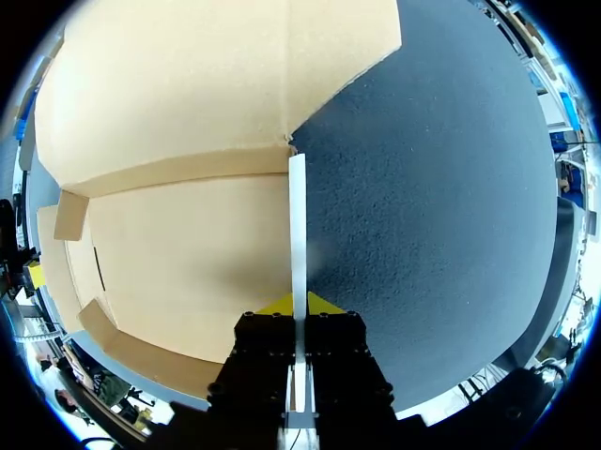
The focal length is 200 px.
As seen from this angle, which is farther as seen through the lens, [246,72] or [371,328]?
[371,328]

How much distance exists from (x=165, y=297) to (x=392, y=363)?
18.1cm

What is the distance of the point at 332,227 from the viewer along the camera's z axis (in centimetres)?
10.7

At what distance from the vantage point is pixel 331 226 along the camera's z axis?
0.11 m

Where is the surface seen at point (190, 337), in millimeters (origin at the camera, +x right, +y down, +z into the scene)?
(-82, 82, 111)

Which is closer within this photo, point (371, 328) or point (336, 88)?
point (336, 88)

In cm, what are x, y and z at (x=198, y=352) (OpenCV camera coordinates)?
(-7.9, 9.7, 11.2)

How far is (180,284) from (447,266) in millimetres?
182

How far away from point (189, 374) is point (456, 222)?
22.2 cm

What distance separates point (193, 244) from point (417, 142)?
14.8 cm

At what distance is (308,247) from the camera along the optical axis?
10.8 cm

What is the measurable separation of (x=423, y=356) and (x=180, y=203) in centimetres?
22.3

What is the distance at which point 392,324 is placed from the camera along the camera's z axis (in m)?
0.12

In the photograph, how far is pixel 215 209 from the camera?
0.10 m

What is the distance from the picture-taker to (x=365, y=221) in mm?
106

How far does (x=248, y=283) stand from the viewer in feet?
0.35

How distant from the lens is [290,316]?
0.246ft

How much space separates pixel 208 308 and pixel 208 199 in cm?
6.9

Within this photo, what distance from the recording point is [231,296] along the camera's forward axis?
10.7 centimetres

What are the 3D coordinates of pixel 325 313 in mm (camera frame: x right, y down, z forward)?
(9, 37, 76)
